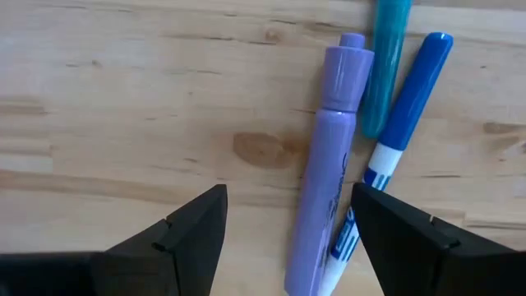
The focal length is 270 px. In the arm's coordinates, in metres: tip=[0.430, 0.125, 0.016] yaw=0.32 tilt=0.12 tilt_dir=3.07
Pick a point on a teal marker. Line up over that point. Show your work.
Teal marker: pixel (385, 57)
Going straight down, the gripper lands at: (295, 171)
Offset right in the image ≈ 0.033 m
Offset up in the image ≈ 0.053 m
Image right, in the arm's axes = (cos(yaw), sin(yaw)) = (cos(0.32), sin(0.32)) = (0.949, 0.315)
Image up, in the arm's axes = (-sin(yaw), cos(yaw)) = (-0.315, 0.949)
Move = offset right × image right + offset up × image up = 0.033 × (0.949, 0.315) + 0.053 × (-0.315, 0.949) = (0.015, 0.061) m
Target = tip + move = (0.430, 0.125) + (0.015, 0.061) = (0.445, 0.186) m
Length of the move = √(0.015² + 0.061²) = 0.063 m
Lined up before moving (within 0.02 m)? 0.063 ≥ 0.02, so no
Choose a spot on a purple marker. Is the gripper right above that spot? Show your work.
Purple marker: pixel (324, 156)
Going straight down, the gripper lands at: (295, 171)
Offset right in the image ≈ 0.012 m
Offset up in the image ≈ 0.013 m
Image right, in the arm's axes = (cos(yaw), sin(yaw)) = (cos(0.32), sin(0.32)) = (0.949, 0.315)
Image up, in the arm's axes = (-sin(yaw), cos(yaw)) = (-0.315, 0.949)
Move = offset right × image right + offset up × image up = 0.012 × (0.949, 0.315) + 0.013 × (-0.315, 0.949) = (0.007, 0.016) m
Target = tip + move = (0.430, 0.125) + (0.007, 0.016) = (0.437, 0.141) m
Length of the move = √(0.007² + 0.016²) = 0.017 m
Lined up (within 0.02 m)? 0.017 < 0.02, so yes
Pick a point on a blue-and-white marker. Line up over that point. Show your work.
Blue-and-white marker: pixel (403, 115)
Going straight down, the gripper lands at: (295, 171)
Offset right in the image ≈ 0.044 m
Offset up in the image ≈ 0.031 m
Image right, in the arm's axes = (cos(yaw), sin(yaw)) = (cos(0.32), sin(0.32)) = (0.949, 0.315)
Image up, in the arm's axes = (-sin(yaw), cos(yaw)) = (-0.315, 0.949)
Move = offset right × image right + offset up × image up = 0.044 × (0.949, 0.315) + 0.031 × (-0.315, 0.949) = (0.032, 0.043) m
Target = tip + move = (0.430, 0.125) + (0.032, 0.043) = (0.462, 0.168) m
Length of the move = √(0.032² + 0.043²) = 0.054 m
Lined up before moving (within 0.02 m)? 0.054 ≥ 0.02, so no
